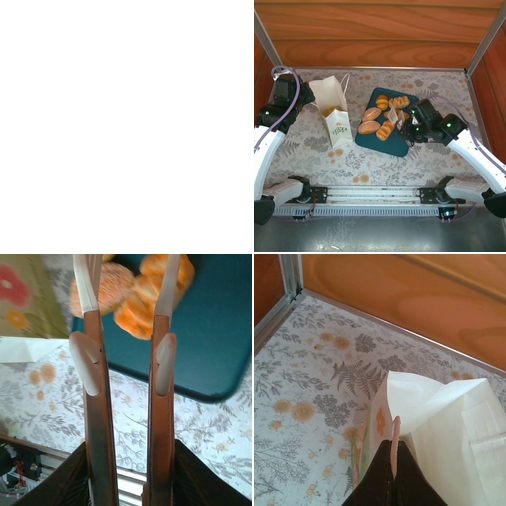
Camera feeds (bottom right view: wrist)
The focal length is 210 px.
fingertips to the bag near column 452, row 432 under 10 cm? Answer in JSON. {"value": false}
